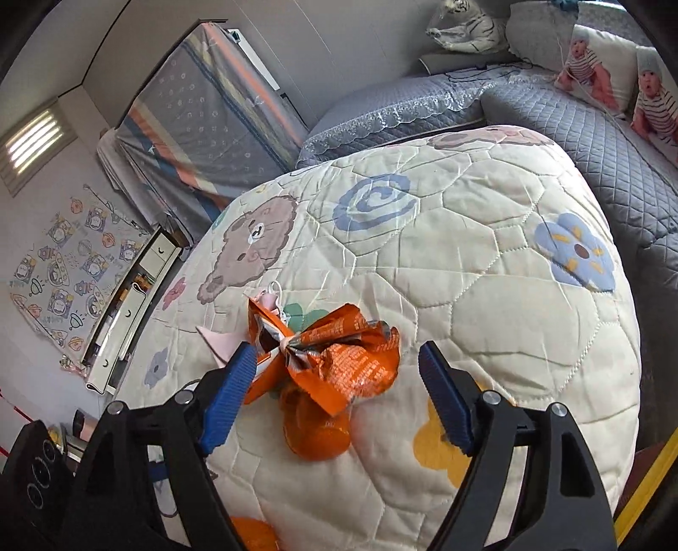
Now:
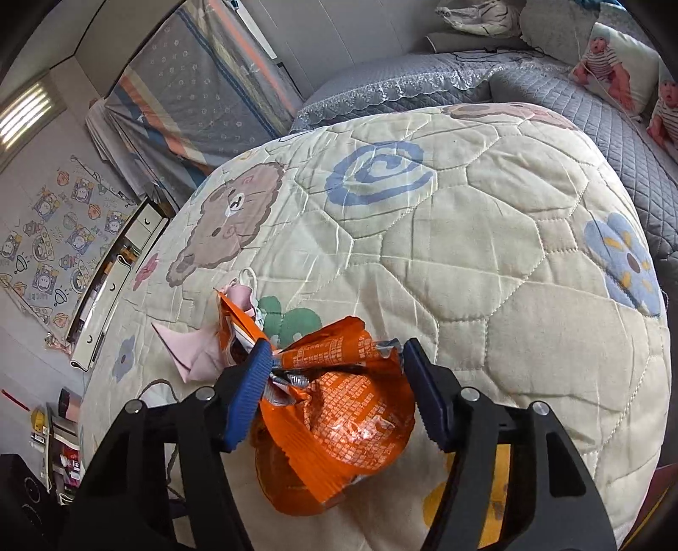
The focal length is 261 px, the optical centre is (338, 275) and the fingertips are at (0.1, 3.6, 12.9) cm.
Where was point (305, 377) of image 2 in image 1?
[318, 350]
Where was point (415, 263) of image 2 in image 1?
[400, 270]
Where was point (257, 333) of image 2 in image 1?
[283, 327]
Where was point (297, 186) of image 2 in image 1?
[310, 216]
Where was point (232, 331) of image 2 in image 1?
[260, 326]
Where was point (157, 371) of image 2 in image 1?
[193, 373]
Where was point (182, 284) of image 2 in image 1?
[214, 301]
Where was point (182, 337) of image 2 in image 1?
[221, 336]
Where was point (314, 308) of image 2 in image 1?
[328, 308]
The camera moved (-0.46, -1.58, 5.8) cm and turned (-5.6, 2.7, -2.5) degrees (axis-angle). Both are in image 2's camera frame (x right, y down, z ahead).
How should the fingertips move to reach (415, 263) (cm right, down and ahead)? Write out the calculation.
Same point in image 1: (400, 270)
Lens distortion: small
With the camera's turn undone = (400, 270) rotated by (5.6, -2.7, 2.5) degrees = (388, 247)
Shift in x = 388 − 415 = -27 px
Pixels from centre = 388 − 338 = 50 px
Depth = (focal length × move right − pixels from centre × move ahead) / shift = (261 × (-0.46) − 50 × 5.8) / (-27) = (-120.06 − 290) / (-27) = -410.06 / (-27) = 15.2 cm
Right of the camera = (x − centre x) × depth / focal length = (415 − 338) × 15.2 / 261 = 4.5 cm
Down from the camera = (y − centre y) × depth / focal length = (263 − 275) × 15.2 / 261 = -0.7 cm
Offset = (right, down, depth) − fingertips = (4.5, -0.7, 15.2) − (0.1, 3.6, 12.9) = (4.4, -4.3, 2.3) cm
Between the fingers? no
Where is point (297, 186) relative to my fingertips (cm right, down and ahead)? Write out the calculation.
Same point in image 1: (310, 216)
Lens distortion: small
With the camera's turn undone = (310, 216) rotated by (5.6, -2.7, 2.5) degrees = (300, 187)
Shift in x = 300 − 297 = 3 px, too small to triangulate
Estimated depth ≈ 28.8 cm
Right of the camera ≈ -4.8 cm
Down from the camera ≈ -10.3 cm
Offset = (right, down, depth) − fingertips = (-4.8, -10.3, 28.8) − (0.1, 3.6, 12.9) = (-4.9, -13.9, 15.9) cm
Between the fingers? no
